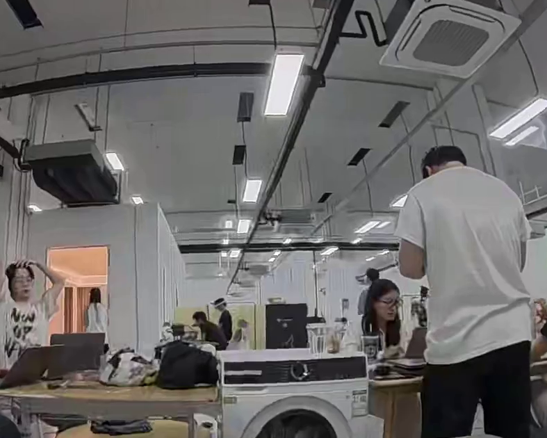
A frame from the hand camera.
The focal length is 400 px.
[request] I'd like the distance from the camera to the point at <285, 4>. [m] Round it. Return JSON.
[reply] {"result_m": 5.32}
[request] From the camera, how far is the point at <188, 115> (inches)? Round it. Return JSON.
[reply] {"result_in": 303}
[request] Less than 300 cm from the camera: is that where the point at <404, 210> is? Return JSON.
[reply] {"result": true}
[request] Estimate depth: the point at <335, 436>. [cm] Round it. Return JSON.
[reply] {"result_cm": 141}
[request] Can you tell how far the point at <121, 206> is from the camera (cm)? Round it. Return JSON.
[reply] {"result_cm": 639}
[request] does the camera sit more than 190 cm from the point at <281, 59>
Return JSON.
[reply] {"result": true}
